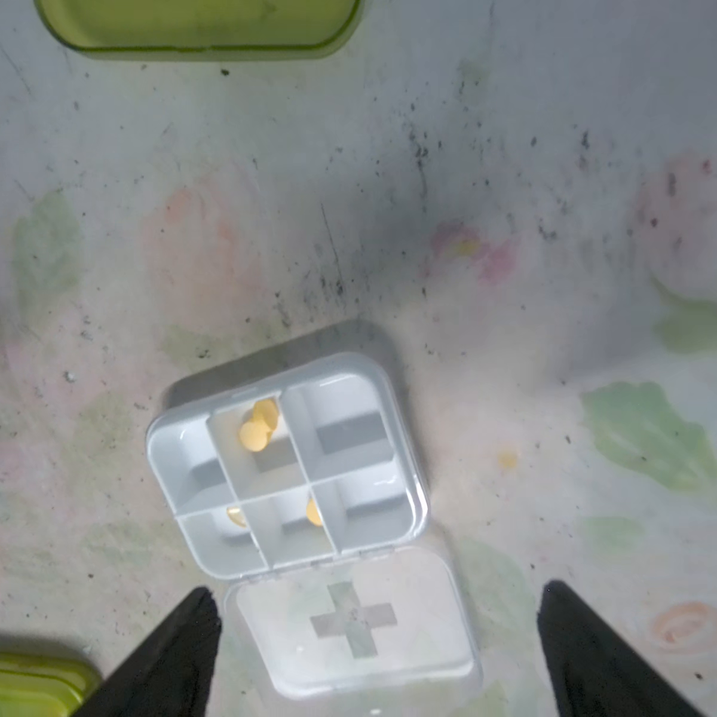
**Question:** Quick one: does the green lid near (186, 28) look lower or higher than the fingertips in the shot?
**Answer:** The green lid near (186, 28) is higher in the shot.

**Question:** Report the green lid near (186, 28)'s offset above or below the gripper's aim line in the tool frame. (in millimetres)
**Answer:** It's 120 millimetres up in the gripper's frame.

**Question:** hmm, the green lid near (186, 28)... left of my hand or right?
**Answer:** It's left for the green lid near (186, 28).

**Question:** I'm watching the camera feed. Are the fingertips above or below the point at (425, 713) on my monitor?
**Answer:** In the camera image, the fingertips are above the point at (425, 713).

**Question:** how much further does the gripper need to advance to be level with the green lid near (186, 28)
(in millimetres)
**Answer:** 93 millimetres in the pointing direction.

